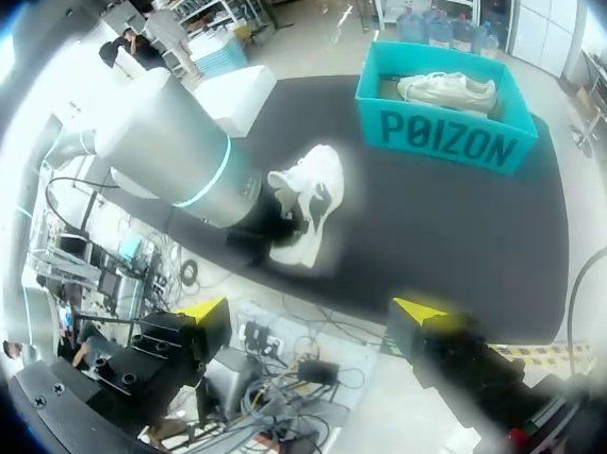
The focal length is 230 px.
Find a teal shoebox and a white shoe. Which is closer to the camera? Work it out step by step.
Teal shoebox: pixel (495, 144), depth ≈ 33.4 cm
White shoe: pixel (317, 181), depth ≈ 45.9 cm
Compare the depths: 33.4 < 45.9
Answer: teal shoebox
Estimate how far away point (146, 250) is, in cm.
166.9
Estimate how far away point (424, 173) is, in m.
0.47
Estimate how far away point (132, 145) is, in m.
0.12
